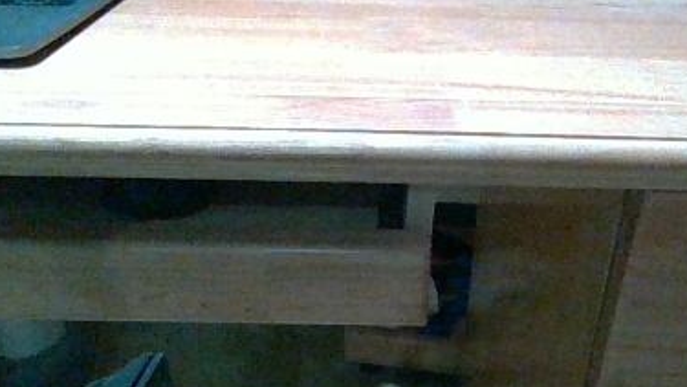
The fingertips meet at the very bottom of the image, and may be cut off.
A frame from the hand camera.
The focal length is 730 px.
how much further does the gripper need to advance to be level with the mouse at column 160, row 200
Report lengths in centimeters. Number only. -> 22
Q: lateral offset of the mouse at column 160, row 200 from the end effector's fingertips. Report lengths in centimeters. Number only. Positive means right. -> -11
